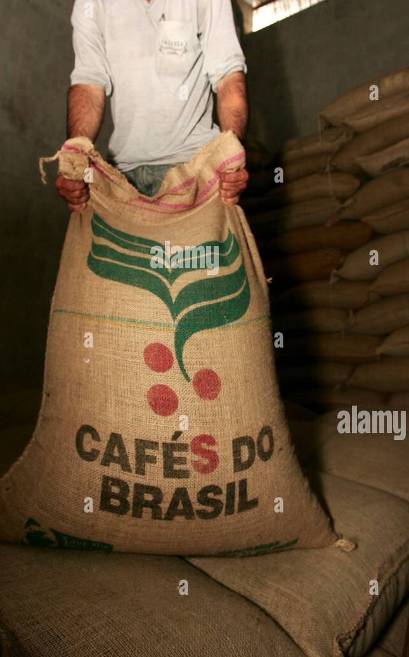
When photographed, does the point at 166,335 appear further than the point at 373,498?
No

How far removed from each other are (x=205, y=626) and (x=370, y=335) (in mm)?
1945

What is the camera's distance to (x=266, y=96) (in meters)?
4.31

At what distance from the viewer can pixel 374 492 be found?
1245 millimetres

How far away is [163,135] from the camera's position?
125cm

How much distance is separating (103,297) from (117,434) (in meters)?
0.24

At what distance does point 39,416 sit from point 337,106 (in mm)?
2567

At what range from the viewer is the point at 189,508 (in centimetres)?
83

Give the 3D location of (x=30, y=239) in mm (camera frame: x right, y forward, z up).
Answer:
(-1050, 2891, 539)

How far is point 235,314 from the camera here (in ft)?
2.97

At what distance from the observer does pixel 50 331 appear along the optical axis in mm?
925

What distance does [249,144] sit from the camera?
2.90 metres

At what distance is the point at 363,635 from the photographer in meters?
0.91

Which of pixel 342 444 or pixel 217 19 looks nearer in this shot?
pixel 217 19

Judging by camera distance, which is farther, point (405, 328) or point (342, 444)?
point (405, 328)

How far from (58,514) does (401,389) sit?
184 centimetres

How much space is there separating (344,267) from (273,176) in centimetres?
80

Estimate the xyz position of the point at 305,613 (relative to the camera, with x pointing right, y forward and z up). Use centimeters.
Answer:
(16, 82, -45)

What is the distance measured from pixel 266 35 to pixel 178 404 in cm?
455

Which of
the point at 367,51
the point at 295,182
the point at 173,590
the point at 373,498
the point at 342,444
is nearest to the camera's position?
the point at 173,590

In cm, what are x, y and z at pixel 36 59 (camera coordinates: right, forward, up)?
(-104, 288, 167)

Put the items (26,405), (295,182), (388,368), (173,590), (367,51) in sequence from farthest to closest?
(367,51) → (295,182) → (388,368) → (26,405) → (173,590)

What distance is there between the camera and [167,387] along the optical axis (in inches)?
32.9
